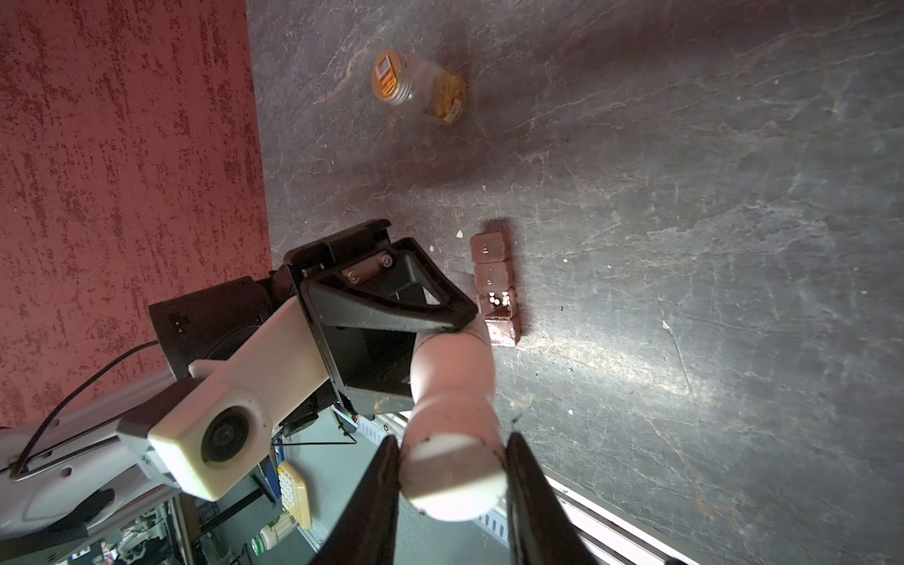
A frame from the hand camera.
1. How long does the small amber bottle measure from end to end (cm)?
9.8
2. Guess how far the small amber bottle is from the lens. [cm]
28.1
